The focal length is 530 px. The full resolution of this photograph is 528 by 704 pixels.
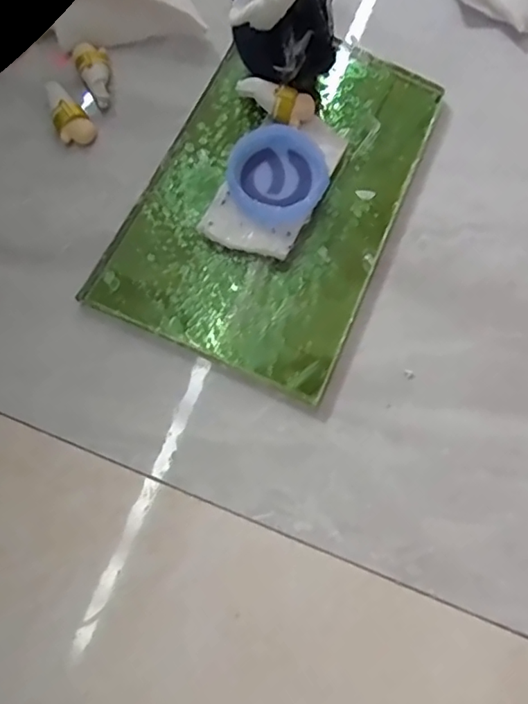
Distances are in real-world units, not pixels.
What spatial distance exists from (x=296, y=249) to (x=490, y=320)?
5.7cm

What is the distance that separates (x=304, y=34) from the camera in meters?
0.139

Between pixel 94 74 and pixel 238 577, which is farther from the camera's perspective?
pixel 94 74

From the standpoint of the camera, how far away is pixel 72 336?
0.143 m

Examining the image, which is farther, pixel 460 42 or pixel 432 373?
pixel 460 42

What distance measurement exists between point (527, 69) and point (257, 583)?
16.9cm

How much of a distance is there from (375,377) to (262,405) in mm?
31

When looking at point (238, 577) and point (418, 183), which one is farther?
point (418, 183)

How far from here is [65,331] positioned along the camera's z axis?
144mm

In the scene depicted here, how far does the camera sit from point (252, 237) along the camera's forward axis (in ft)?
0.466

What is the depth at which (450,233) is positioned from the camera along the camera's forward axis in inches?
5.97

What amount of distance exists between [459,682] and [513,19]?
0.185 metres

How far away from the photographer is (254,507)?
5.27 inches

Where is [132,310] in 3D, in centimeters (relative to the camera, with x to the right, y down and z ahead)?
(-3.5, -1.1, 14.0)

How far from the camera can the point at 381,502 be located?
0.442 feet

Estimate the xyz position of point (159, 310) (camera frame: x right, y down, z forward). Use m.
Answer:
(-0.028, -0.011, 0.140)

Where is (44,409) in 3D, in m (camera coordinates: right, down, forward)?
(-0.057, 0.015, 0.139)

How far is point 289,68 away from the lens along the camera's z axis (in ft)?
0.472

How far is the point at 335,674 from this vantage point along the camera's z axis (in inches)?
4.95

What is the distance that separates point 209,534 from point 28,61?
0.487 ft

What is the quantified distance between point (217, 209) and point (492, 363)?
85 mm
